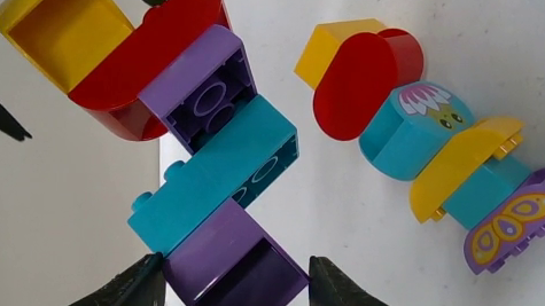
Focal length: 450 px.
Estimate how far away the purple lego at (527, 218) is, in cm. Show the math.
Real size ≈ 2.3 cm
Endpoints: (510, 196), (541, 236)
Size in the image = √((541 - 510)² + (236 - 196)²) = 51 px
Depth = focal length · real size / size in the image = 450 · 2.3 / 51 = 20.3 cm
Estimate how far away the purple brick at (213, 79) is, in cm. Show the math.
Real size ≈ 3.1 cm
Endpoints: (166, 124), (243, 51)
Size in the image = √((243 - 166)² + (124 - 51)²) = 106 px
Depth = focal length · real size / size in the image = 450 · 3.1 / 106 = 13.2 cm
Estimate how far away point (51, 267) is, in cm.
56.4
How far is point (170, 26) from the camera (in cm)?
13.5
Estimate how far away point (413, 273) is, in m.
0.298
